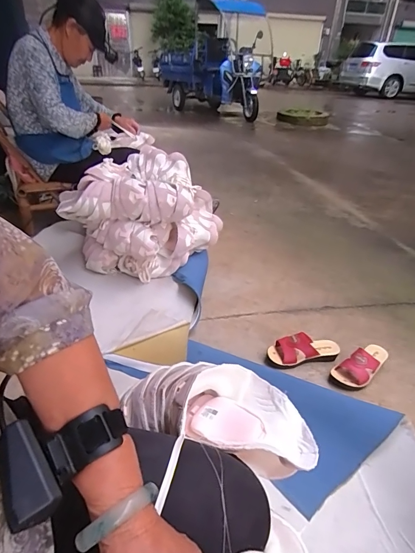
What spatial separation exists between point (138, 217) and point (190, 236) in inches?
7.82

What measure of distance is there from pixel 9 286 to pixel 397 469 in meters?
0.838

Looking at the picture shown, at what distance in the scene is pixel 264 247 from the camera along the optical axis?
1624mm

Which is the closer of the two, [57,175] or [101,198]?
[101,198]

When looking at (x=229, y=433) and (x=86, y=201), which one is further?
(x=86, y=201)

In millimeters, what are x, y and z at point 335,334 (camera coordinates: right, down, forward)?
(433, 195, 1144)

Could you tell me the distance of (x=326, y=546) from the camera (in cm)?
63.1

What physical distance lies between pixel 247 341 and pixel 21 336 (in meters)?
0.843

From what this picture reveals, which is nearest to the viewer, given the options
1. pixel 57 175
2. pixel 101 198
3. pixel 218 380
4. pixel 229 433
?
pixel 229 433

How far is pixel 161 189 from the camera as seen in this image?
3.754ft

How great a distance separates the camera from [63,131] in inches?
50.32

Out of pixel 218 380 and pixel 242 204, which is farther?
pixel 242 204

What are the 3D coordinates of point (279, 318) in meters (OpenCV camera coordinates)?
(0.254, 0.149, 1.197)

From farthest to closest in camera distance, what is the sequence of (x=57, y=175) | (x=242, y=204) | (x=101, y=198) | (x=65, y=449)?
(x=242, y=204), (x=57, y=175), (x=101, y=198), (x=65, y=449)

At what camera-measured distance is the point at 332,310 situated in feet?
4.117

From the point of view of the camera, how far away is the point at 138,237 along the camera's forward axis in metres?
1.172

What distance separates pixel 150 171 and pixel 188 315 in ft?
1.963

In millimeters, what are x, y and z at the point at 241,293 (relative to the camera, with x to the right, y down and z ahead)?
(130, 64, 1295)

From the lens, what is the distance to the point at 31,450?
25.5 centimetres

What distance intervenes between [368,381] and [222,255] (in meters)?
0.766

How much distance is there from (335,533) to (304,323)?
0.628 m

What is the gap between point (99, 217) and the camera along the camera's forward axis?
1173 millimetres

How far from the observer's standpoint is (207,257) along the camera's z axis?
4.661ft
